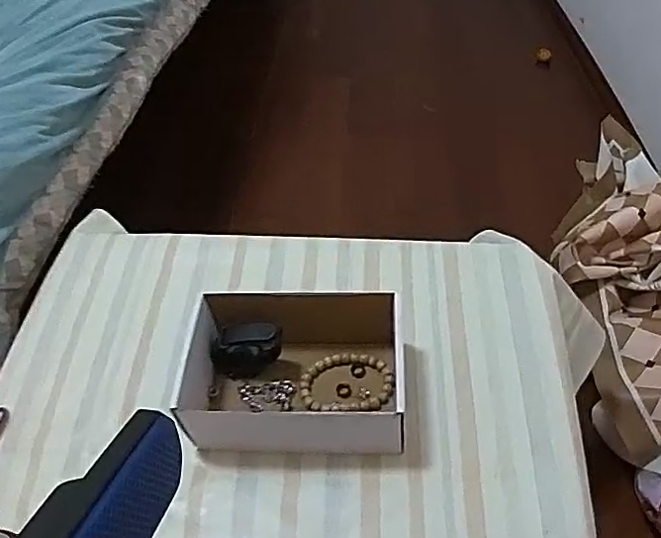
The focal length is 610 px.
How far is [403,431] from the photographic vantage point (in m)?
0.47

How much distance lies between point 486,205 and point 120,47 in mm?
860

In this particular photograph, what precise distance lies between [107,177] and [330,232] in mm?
655

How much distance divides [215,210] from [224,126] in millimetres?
354

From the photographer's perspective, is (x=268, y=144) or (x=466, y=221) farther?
(x=268, y=144)

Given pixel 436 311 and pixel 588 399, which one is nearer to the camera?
pixel 436 311

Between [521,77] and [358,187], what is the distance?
71.0cm

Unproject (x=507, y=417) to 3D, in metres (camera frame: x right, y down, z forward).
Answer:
(0.150, 0.131, 0.505)

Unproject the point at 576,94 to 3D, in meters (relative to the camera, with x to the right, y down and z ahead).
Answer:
(0.722, -0.521, 1.659)

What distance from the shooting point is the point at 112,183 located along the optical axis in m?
1.53

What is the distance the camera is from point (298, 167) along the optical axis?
1505 millimetres

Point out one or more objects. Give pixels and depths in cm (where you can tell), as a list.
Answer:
- wooden bead bracelet (348, 383)
- striped cloth (487, 461): 47.8 cm
- small open cardboard box (294, 431): 47.0 cm

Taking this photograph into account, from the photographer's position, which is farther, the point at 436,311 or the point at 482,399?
the point at 436,311

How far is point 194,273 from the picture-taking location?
65.6 centimetres

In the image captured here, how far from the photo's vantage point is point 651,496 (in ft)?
2.44

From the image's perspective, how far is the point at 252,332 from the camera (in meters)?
0.53

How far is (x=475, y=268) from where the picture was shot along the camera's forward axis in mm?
625

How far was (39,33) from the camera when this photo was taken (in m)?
0.86
